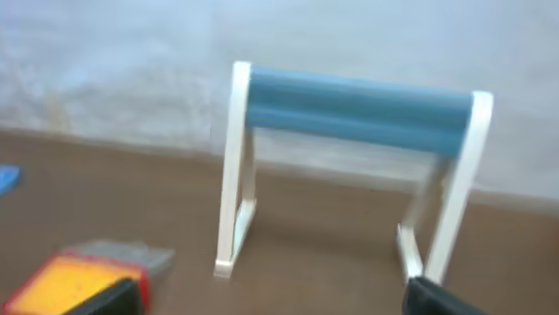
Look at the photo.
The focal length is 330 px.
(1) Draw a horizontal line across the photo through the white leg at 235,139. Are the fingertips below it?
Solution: Yes.
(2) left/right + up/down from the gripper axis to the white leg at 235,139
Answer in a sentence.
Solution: To center the white leg at 235,139 on the tool axis, the gripper moves 5.3 centimetres to the left and 7.8 centimetres down.
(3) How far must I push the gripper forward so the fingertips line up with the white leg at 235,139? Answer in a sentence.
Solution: The approach-axis offset between the TCP and the white leg at 235,139 is 32.1 centimetres.
